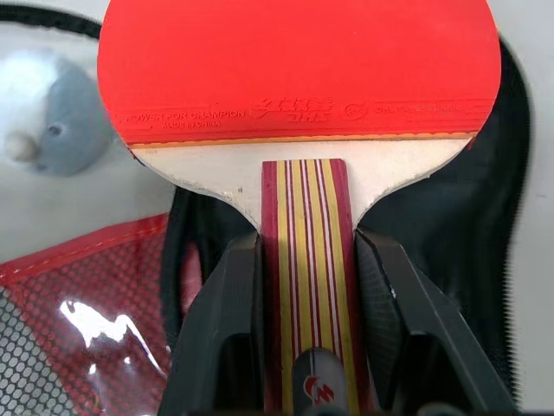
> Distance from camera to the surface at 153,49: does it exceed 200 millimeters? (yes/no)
no
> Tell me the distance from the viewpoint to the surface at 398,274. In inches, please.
2.6 inches
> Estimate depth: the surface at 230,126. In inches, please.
4.1 inches
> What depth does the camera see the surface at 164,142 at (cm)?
10.5 centimeters
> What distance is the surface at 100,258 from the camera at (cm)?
16.5 centimeters
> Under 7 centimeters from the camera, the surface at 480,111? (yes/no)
no
